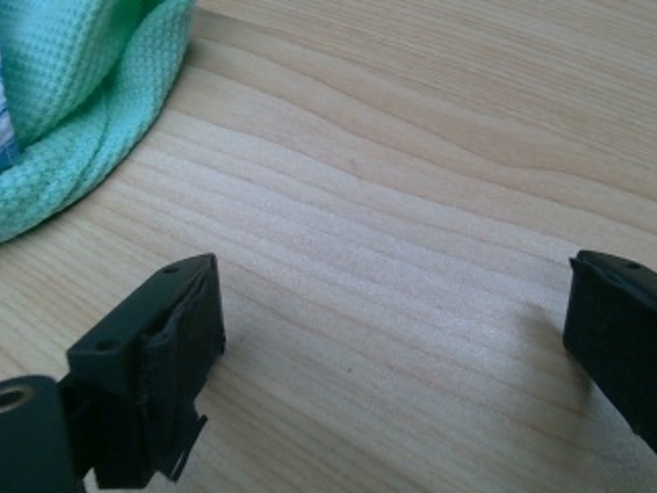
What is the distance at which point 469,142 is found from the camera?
0.13 m

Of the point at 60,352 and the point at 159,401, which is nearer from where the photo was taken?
the point at 159,401

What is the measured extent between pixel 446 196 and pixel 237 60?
0.09 metres

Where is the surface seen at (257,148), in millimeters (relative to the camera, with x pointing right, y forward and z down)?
(-21, 134, -29)

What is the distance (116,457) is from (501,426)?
2.98 inches

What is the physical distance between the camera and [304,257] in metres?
0.12

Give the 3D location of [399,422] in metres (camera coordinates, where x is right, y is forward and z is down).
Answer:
(0.016, 0.098, 0.039)

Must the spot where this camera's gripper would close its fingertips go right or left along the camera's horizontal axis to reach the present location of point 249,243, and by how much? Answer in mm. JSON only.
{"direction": "left", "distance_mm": 37}

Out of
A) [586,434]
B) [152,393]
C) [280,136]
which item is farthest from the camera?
[280,136]

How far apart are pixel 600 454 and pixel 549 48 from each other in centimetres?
12.9

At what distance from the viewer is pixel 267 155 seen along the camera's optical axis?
0.13 metres

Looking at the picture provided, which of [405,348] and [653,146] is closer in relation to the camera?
[405,348]

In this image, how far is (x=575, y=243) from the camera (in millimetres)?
115

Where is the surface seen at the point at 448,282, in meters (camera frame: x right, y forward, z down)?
(0.031, 0.112, 0.009)

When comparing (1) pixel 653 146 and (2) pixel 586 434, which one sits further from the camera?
(1) pixel 653 146

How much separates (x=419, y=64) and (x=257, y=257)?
0.09 metres

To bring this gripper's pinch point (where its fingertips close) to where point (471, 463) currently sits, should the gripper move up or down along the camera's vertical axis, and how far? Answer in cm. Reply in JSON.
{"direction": "down", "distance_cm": 4.0}

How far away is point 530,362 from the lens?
101mm

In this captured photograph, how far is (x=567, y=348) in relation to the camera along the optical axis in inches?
3.99

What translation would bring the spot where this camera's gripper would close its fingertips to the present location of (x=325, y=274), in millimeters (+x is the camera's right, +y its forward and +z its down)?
(-17, 3, 1)

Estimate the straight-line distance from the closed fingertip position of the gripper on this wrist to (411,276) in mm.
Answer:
6

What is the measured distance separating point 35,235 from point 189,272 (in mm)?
68

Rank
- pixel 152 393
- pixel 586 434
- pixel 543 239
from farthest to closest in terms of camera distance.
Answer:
pixel 543 239
pixel 586 434
pixel 152 393

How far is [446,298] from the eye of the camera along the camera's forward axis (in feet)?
0.36

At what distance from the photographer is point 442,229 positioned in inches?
4.68

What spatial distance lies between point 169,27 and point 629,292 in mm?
142

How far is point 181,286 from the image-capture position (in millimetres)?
77
